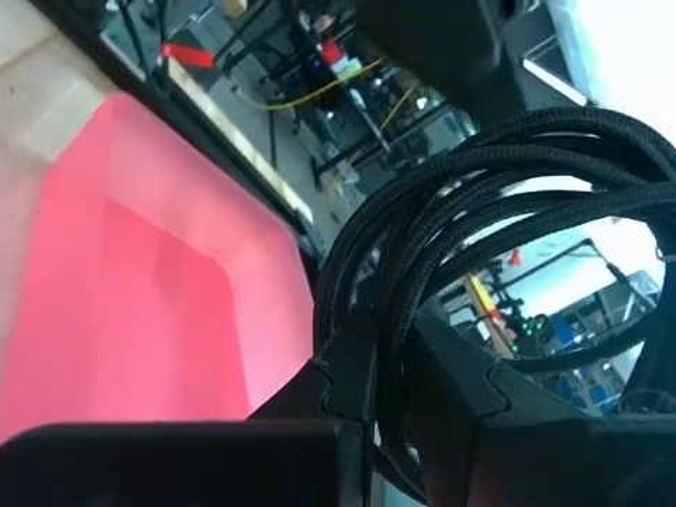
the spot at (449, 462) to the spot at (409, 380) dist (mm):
24
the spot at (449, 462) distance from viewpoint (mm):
70
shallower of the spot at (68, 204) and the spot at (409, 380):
spot at (409, 380)
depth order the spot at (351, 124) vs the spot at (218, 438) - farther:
spot at (351, 124)
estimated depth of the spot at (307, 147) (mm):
4937
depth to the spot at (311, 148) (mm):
4873
